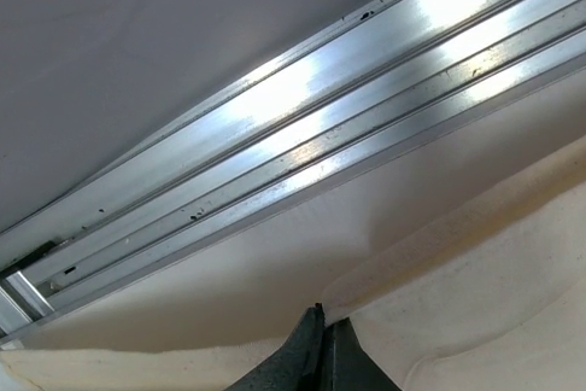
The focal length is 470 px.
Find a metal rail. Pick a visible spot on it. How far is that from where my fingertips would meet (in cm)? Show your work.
Where the fingertips would meet: pixel (327, 314), depth ~ 14.9 cm
Metal rail: pixel (457, 44), depth ~ 16.5 cm
Forward = object depth - fingertip depth = 16.5 - 14.9 = 1.6 cm
Right of the fingertips ~ 4.5 cm
Down from the fingertips ~ -9.3 cm
Distance = sqrt(forward**2 + right**2 + down**2) = sqrt(1.6**2 + 4.5**2 + (-9.3)**2) = 10.5 cm
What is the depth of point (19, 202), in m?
0.211
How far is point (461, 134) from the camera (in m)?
0.178
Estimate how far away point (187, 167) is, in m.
0.196
